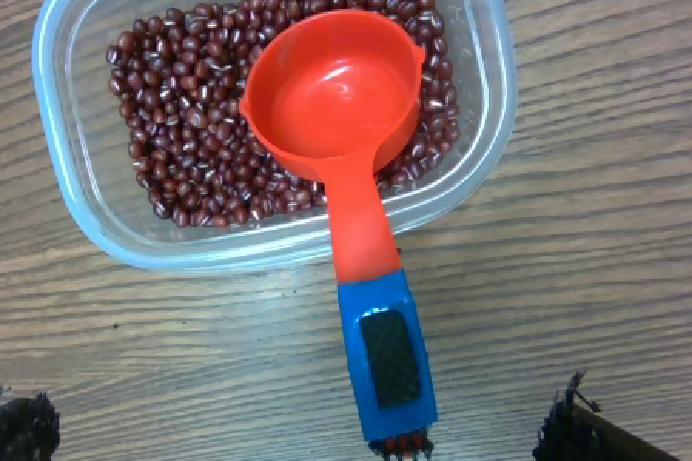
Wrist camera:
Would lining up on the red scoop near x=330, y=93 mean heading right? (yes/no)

Yes.

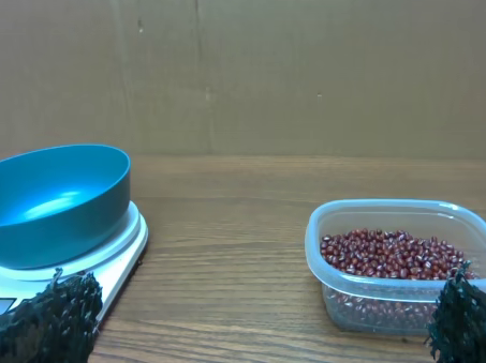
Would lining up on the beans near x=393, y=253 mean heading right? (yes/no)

Yes.

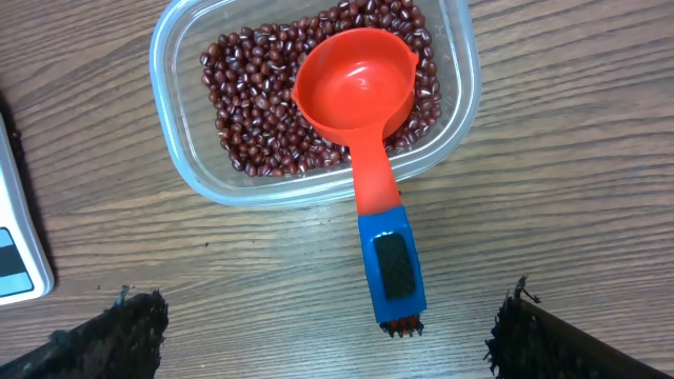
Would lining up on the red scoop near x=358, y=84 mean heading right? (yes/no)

Yes.

